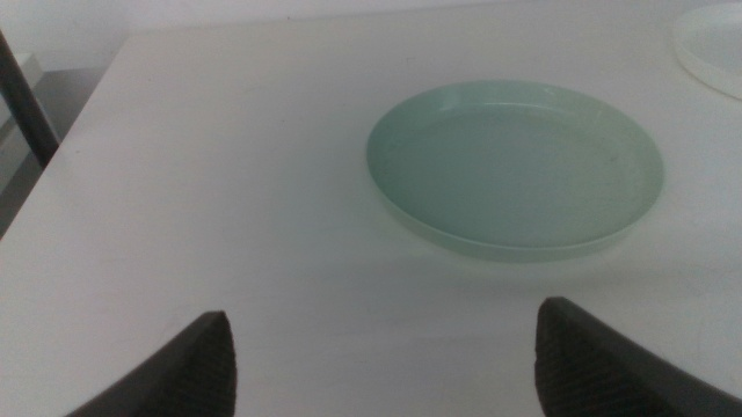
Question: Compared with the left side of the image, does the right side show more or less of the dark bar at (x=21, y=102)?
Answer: Less

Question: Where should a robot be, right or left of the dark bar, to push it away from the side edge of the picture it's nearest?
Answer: Left

